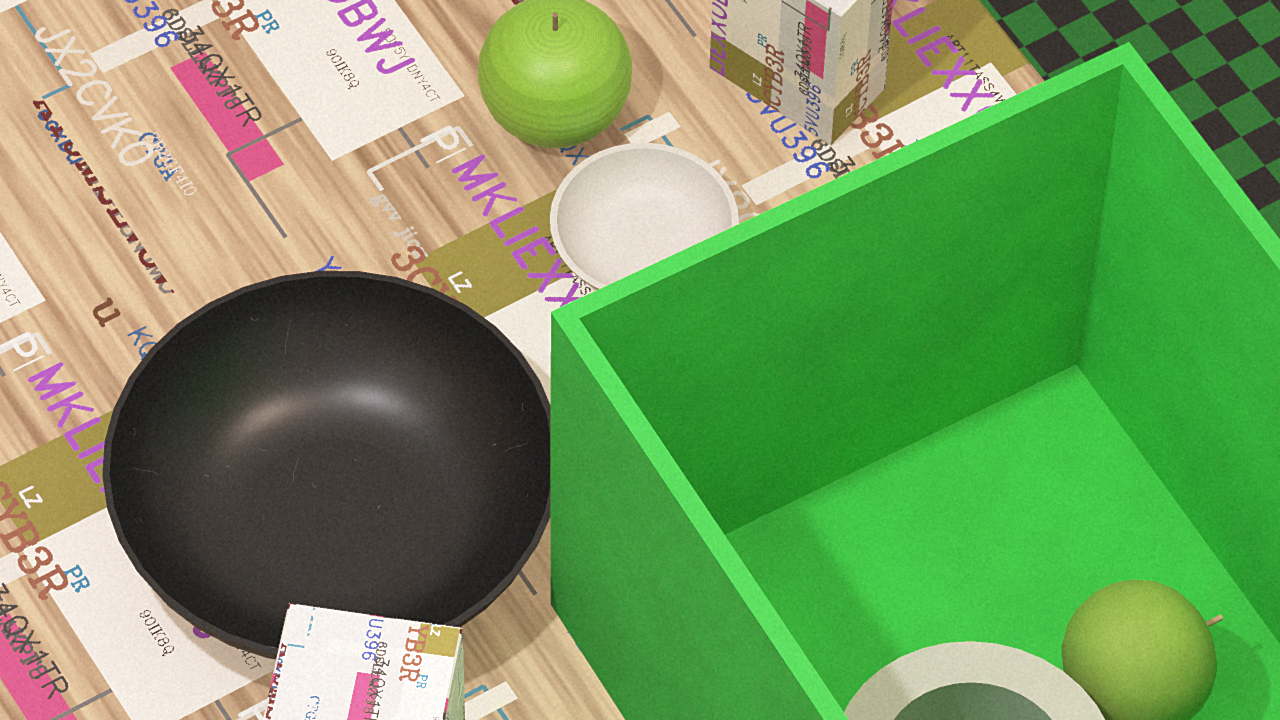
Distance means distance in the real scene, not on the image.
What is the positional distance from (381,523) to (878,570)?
20.8 centimetres

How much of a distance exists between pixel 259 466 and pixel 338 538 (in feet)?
0.160

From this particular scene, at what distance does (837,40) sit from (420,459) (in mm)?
252

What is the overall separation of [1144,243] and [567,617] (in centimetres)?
28.2

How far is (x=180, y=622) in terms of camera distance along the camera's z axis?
217.7 centimetres

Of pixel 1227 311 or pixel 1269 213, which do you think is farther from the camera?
pixel 1269 213

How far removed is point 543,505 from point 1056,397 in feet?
0.768

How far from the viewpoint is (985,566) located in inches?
86.36

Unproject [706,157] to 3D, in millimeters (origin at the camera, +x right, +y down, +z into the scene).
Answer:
(29, -89, 2308)

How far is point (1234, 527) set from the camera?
7.107 feet

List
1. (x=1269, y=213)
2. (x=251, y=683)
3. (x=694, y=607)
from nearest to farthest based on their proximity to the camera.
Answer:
1. (x=694, y=607)
2. (x=251, y=683)
3. (x=1269, y=213)

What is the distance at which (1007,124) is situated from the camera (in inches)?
80.93

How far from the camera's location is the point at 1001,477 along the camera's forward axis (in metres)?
2.217

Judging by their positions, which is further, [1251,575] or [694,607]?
[1251,575]

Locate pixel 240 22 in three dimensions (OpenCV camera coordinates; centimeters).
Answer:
(-17.7, -15.0, 234.4)

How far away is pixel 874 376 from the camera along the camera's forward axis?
216.1cm

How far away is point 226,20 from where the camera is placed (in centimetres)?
234.4

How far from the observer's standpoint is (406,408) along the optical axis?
2.225 m

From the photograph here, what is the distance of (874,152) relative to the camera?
231.1cm

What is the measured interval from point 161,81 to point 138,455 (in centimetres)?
21.4

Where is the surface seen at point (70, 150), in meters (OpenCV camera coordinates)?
(-0.249, -0.091, 2.305)

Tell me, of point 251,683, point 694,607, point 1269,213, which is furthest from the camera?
point 1269,213
